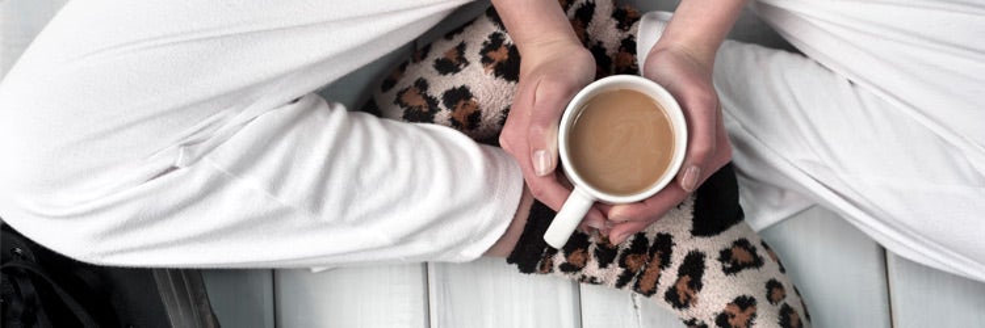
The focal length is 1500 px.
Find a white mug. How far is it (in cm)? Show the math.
Position in the image: (579, 183)
Edges: (549, 244), (658, 84)
Size in the image = sqrt((658 - 549)**2 + (244 - 84)**2) = 194 px
Actual size ~ 12.0 cm
Depth = focal length * actual size / size in the image = 1500 * 12.0 / 194 = 92.8 cm
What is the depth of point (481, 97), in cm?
113.9
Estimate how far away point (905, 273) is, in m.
1.212
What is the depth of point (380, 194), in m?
1.053
